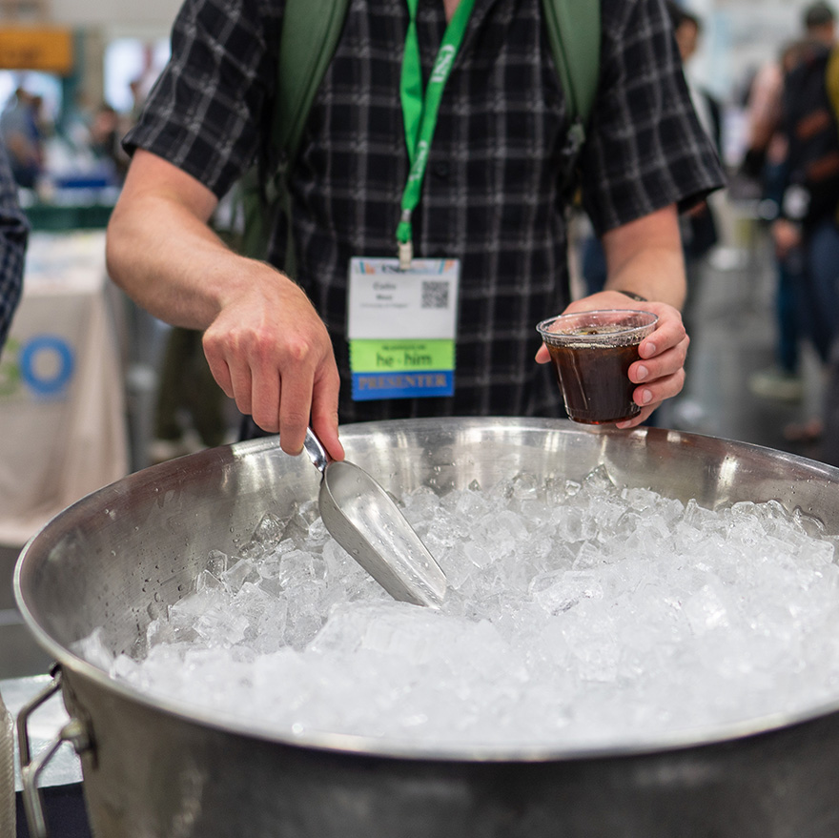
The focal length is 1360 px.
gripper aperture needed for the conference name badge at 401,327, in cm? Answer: Just about 10.4 cm.
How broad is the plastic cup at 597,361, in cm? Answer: Looks like 8.9 cm.
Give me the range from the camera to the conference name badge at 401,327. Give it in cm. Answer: 131.8 cm.
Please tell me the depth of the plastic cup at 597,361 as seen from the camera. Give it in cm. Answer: It's about 105.3 cm away.
